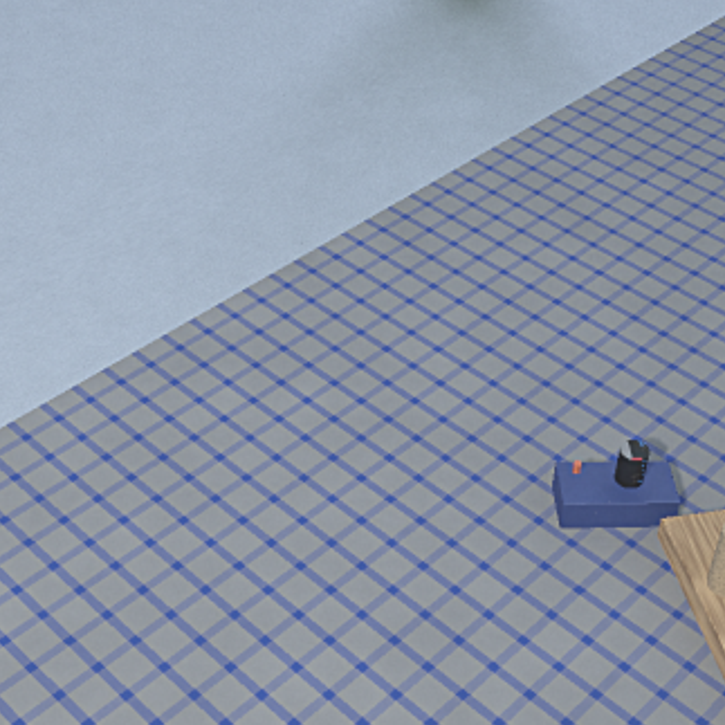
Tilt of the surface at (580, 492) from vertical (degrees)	88
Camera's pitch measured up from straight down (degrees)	49
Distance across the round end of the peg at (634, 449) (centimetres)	2
